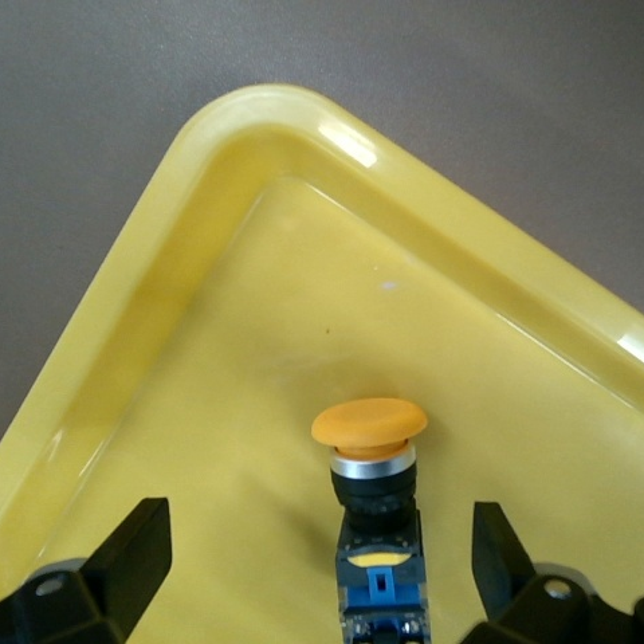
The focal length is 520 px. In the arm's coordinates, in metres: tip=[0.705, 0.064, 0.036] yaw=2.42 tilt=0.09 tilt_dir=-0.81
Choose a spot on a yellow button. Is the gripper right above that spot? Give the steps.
Yellow button: at (366, 428)
Spot straight below the gripper: (330, 497)
Gap right in the image: about 0.012 m
Gap up in the image: about 0.025 m
Image right, in the arm's axes = (cos(yaw), sin(yaw)) = (cos(2.42), sin(2.42)) = (-0.751, 0.661)
Image up, in the arm's axes = (-sin(yaw), cos(yaw)) = (-0.661, -0.751)
Move = gap right * image right + gap up * image up = 0.012 * (-0.751, 0.661) + 0.025 * (-0.661, -0.751) = (-0.026, -0.011) m
Goal = tip + move = (0.705, 0.064) + (-0.026, -0.011) = (0.679, 0.053) m
Distance to move = sqrt((-0.026)^2 + (-0.011)^2) = 0.028 m
Lined up (within 0.02 m)? 0.028 >= 0.02, so no
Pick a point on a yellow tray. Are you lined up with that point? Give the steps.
Yellow tray: at (293, 271)
Spot straight below the gripper: (330, 497)
Gap right in the image: about -0.016 m
Gap up in the image: about 0.076 m
Image right, in the arm's axes = (cos(yaw), sin(yaw)) = (cos(2.42), sin(2.42)) = (-0.751, 0.661)
Image up, in the arm's axes = (-sin(yaw), cos(yaw)) = (-0.661, -0.751)
Move = gap right * image right + gap up * image up = -0.016 * (-0.751, 0.661) + 0.076 * (-0.661, -0.751) = (-0.038, -0.068) m
Goal = tip + move = (0.705, 0.064) + (-0.038, -0.068) = (0.667, -0.004) m
Distance to move = sqrt((-0.038)^2 + (-0.068)^2) = 0.078 m
Lined up (within 0.02 m)? 0.078 >= 0.02, so no
